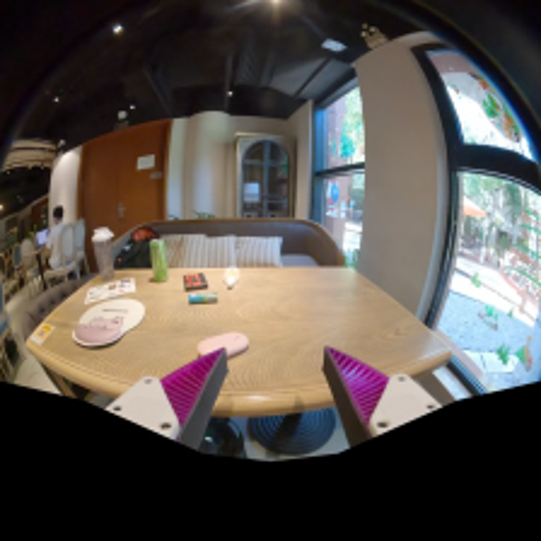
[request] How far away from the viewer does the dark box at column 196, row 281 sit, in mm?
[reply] Roughly 680 mm.
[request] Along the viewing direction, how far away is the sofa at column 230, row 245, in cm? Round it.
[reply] Roughly 159 cm.
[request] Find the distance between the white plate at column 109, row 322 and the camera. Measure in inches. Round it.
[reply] Roughly 16 in.
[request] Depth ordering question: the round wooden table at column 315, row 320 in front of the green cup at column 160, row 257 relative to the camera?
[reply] Yes.
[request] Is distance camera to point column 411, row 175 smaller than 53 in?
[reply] Yes.
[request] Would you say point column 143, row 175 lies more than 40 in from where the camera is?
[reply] Yes.
